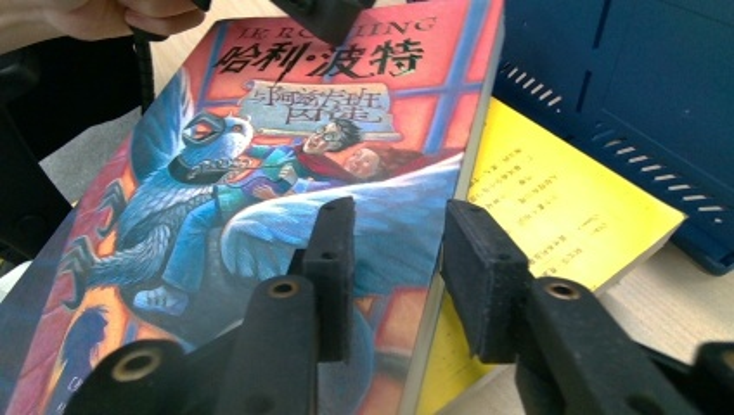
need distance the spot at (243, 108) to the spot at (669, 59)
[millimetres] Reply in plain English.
The distance of the spot at (243, 108) from the spot at (669, 59) is about 167 millimetres.
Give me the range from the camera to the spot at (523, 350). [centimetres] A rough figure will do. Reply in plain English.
The spot at (523, 350) is at a depth of 7 centimetres.
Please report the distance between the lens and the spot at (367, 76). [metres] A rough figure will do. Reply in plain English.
The camera sees the spot at (367, 76) at a depth of 0.16 metres.
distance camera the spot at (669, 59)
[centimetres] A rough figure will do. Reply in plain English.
From the lens, the spot at (669, 59) is about 13 centimetres away.
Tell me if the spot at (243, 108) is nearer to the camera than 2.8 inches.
no
